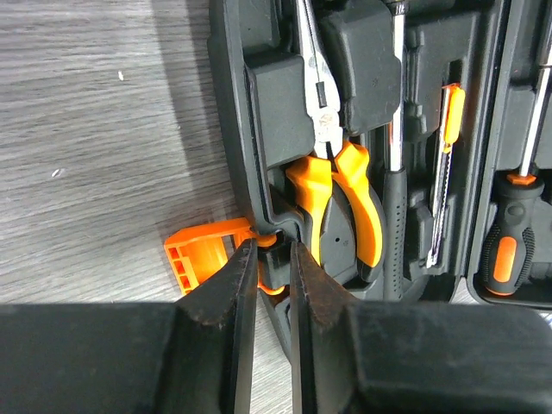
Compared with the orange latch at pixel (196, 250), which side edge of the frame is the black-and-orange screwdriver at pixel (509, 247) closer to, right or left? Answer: Right.
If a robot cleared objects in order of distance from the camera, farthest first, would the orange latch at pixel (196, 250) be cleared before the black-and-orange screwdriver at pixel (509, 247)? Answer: No.
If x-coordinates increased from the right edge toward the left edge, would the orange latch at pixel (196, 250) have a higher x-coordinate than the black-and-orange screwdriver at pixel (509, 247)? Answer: Yes.
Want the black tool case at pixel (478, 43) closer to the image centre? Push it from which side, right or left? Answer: Right.
